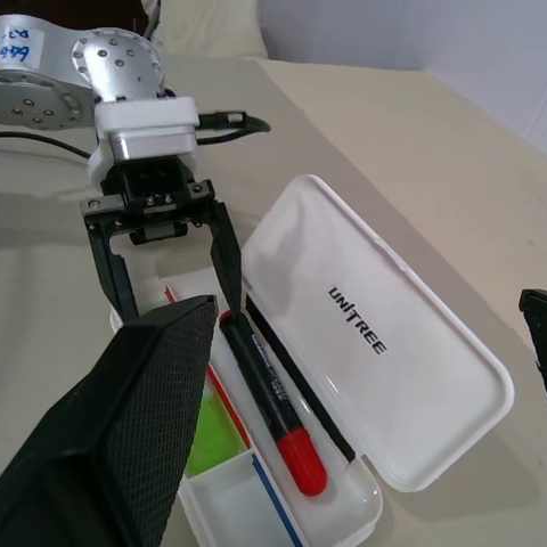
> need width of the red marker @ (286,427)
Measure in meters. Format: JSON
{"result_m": 0.018}
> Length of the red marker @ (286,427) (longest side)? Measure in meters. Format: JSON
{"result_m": 0.123}
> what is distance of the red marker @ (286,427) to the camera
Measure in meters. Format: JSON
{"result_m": 0.255}
